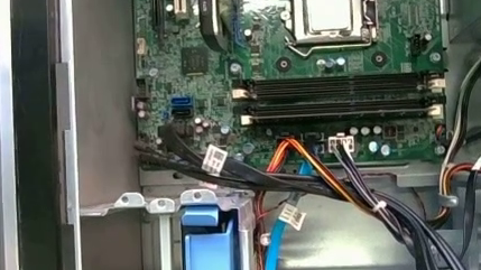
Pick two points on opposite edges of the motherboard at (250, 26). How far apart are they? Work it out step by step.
Physical span ≈ 24.4 cm
Endpoints: (136, 28), (440, 25)
Apparent span = √((440 - 136)² + (28 - 25)²) = 304 px
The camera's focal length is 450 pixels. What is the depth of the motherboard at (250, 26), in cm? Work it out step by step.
Distance from the camera = focal length × physical span / apparent span = 450 × 24.4 / 304 = 36.1 cm
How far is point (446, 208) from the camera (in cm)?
31.9
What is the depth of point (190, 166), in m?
0.299
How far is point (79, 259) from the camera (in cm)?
20.8
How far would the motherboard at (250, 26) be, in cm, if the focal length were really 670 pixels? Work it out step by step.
Distance from the camera = focal length × physical span / apparent span = 670 × 24.4 / 304 = 53.8 cm
